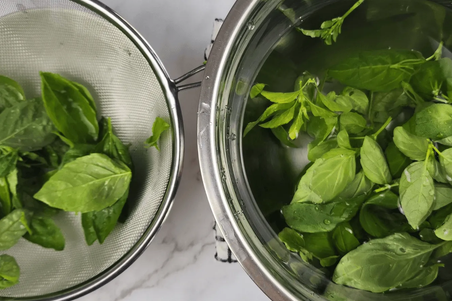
How long is it, the basil leaf at pixel (383, 262)?
A: 10.6 centimeters B: 6.5 centimeters
Answer: B
open gripper how much for the basil leaf at pixel (383, 262)?
A: 11.0 centimeters B: 7.2 centimeters C: 3.1 centimeters D: 4.7 centimeters
Answer: C
Estimate how far from the lens the basil leaf at pixel (383, 262) is.
A: 14.7 centimeters B: 31.8 centimeters
Answer: B
